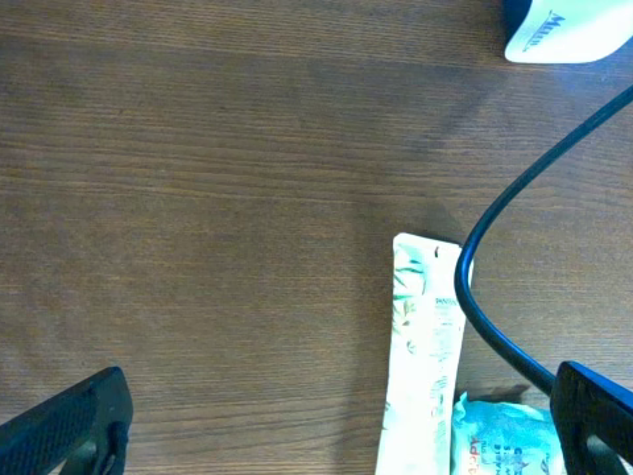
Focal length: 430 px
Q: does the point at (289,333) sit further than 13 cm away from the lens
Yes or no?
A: Yes.
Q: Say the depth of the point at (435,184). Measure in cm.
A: 30.8 cm.
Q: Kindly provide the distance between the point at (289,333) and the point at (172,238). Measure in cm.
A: 10.2 cm.
